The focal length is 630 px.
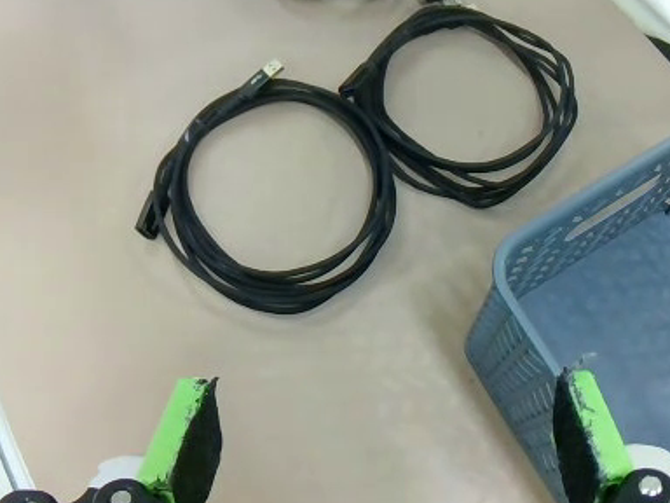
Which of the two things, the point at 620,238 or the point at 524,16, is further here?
the point at 524,16

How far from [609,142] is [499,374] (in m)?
0.230

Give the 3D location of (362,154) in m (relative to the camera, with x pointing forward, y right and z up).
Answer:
(0.451, 0.019, 0.070)

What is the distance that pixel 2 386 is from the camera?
38.2 cm

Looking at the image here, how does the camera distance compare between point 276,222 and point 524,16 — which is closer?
point 276,222

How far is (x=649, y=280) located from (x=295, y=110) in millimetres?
289

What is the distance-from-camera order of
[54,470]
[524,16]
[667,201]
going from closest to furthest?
[54,470] < [667,201] < [524,16]

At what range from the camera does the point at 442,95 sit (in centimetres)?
47.1

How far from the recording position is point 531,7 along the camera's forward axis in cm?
51.1

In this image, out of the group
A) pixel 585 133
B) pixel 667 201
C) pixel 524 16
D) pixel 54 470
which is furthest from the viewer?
pixel 524 16

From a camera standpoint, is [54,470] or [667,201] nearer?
[54,470]

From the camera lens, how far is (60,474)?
1.187 ft

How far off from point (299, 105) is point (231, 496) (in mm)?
281

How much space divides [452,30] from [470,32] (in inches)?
0.59

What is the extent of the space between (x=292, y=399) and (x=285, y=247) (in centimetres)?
10.2

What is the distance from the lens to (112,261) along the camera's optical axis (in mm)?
417

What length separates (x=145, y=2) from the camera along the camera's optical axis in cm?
50.6

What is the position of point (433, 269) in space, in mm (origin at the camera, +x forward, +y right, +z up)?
(418, 66, -13)

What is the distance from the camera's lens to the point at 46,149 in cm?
44.9

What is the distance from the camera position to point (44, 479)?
0.360m

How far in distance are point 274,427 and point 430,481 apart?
3.94 inches

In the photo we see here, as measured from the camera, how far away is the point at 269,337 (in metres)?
0.398

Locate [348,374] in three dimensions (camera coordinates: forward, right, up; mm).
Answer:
(390, 8, -77)
